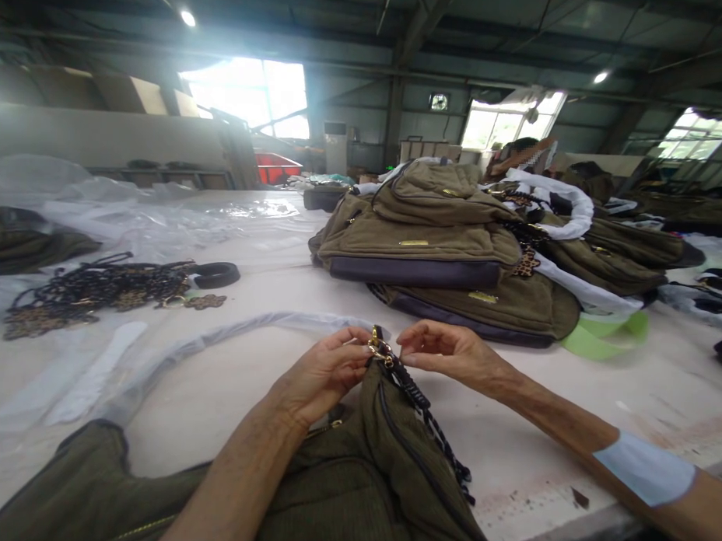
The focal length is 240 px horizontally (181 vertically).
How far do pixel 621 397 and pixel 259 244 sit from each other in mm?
832

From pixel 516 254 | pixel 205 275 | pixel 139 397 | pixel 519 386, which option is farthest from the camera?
pixel 205 275

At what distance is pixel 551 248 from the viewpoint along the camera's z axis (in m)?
0.412

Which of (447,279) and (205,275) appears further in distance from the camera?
(205,275)

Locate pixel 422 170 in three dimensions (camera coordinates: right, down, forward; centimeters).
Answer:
(12.0, -25.6, 46.2)

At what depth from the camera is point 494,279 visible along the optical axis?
1.105ft

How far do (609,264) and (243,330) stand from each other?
0.598m

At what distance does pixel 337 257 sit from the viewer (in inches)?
15.70

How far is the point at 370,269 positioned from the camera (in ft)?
1.260

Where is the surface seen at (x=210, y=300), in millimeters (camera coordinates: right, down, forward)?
(-282, 74, 478)

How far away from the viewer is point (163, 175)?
6.760 feet

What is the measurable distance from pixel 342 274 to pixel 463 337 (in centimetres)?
22.5

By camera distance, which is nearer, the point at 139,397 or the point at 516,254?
the point at 139,397

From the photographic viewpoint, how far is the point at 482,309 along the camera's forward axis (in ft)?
1.195

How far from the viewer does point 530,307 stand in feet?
1.181

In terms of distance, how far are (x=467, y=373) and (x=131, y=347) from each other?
44.8 cm

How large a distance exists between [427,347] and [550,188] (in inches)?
20.07

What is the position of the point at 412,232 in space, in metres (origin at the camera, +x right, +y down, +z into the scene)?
(0.088, -0.084, 0.404)

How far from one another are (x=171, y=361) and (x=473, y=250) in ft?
1.491

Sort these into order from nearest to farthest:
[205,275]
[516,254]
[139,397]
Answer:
[139,397] < [516,254] < [205,275]

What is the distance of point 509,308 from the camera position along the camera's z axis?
36.1 centimetres

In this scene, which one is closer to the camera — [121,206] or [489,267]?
[489,267]

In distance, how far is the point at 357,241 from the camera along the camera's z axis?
1.358ft
